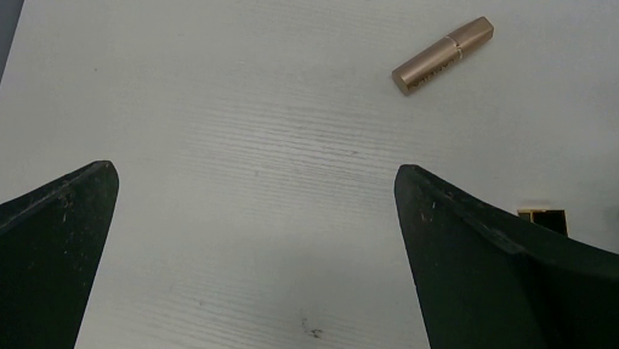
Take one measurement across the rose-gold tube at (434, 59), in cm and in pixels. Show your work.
Real size ≈ 8.3 cm
Opposite edges: (397, 85), (490, 23)
Apparent size = √((490 - 397)² + (85 - 23)²) = 112 px
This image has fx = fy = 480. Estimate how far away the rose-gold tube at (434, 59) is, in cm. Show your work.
Depth = focal length × real size / apparent size = 480 × 8.3 / 112 = 35.6 cm
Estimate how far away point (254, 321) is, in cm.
33.7
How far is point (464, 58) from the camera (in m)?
0.359
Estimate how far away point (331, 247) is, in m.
0.342
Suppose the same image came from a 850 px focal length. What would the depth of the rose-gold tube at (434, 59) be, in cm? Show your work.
Depth = focal length × real size / apparent size = 850 × 8.3 / 112 = 63.0 cm
